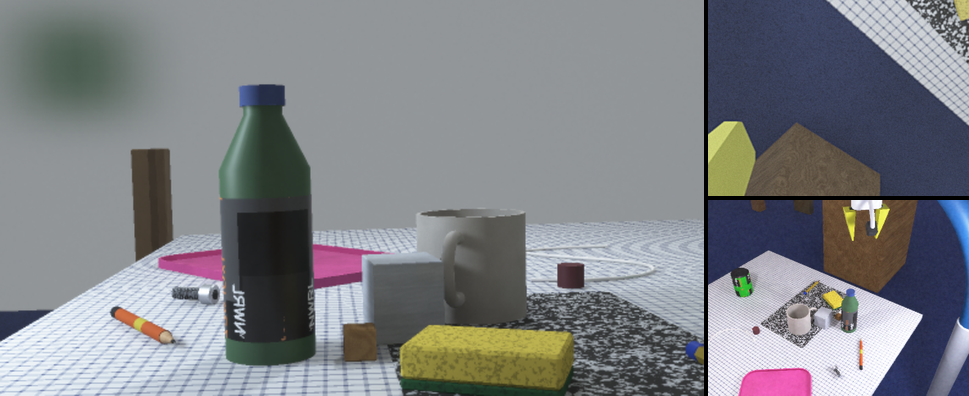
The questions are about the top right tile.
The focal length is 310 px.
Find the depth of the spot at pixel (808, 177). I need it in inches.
57.0 in.
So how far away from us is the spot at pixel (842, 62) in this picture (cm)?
136.6 cm.
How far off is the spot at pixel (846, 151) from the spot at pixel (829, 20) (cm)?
76.7 cm.
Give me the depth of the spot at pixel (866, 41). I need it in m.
1.288 m.
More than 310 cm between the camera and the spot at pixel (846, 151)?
No.
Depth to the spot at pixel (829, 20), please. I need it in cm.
125.6 cm.
